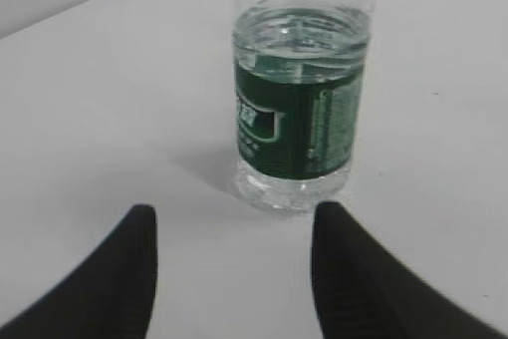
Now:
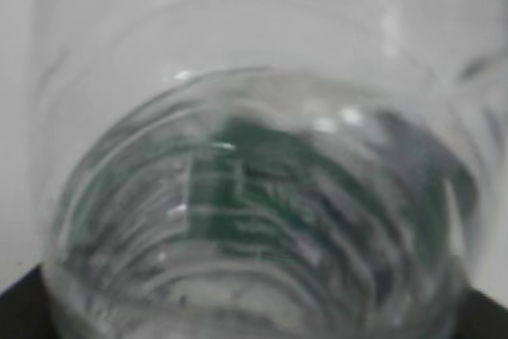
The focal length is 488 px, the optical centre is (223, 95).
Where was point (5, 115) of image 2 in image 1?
hidden
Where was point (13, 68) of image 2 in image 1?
hidden
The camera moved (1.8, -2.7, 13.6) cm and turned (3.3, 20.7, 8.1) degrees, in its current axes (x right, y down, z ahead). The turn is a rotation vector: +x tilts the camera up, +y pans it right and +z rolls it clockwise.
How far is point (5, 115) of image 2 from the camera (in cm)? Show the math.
In image 1: hidden, so can't triangulate
Depth by eye: about 24.3 cm
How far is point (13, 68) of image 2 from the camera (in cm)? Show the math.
In image 1: hidden, so can't triangulate
Depth by eye: about 28.5 cm
